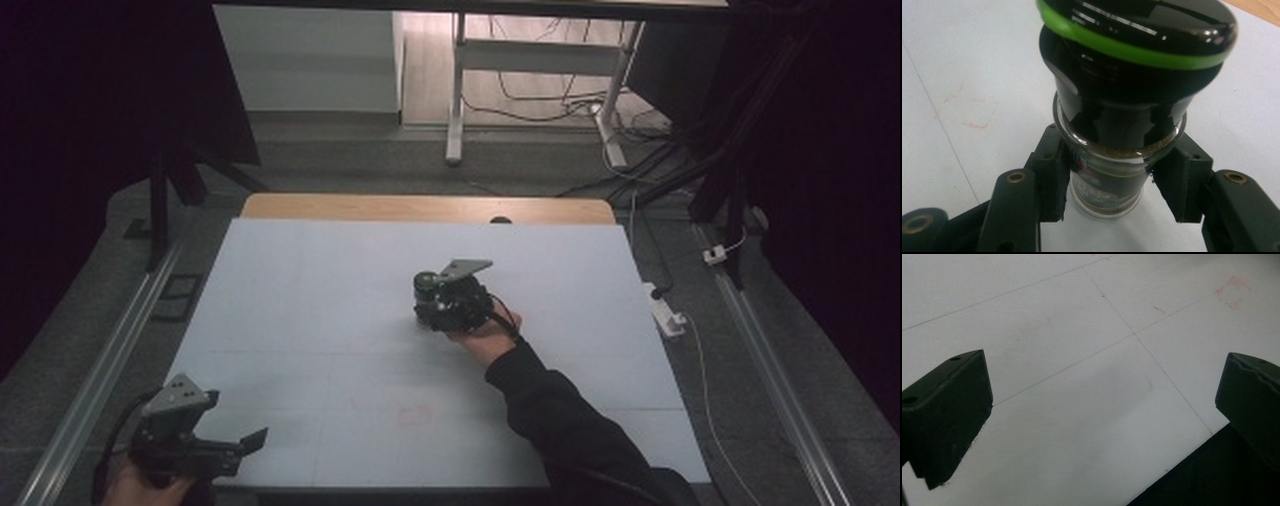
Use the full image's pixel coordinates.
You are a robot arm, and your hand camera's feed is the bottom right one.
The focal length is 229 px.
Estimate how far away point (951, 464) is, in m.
0.066
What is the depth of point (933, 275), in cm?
20.6
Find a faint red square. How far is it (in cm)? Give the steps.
Position in the image: (1233, 291)
Edges: (1226, 283), (1242, 301)
Span in the image = √((1242 − 1226)² + (301 − 283)²) = 24 px
Physical span ≈ 2.7 cm
Depth = focal length × physical span ÷ span in the image = 229 × 2.7 ÷ 24 = 25.8 cm
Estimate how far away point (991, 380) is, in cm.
17.6
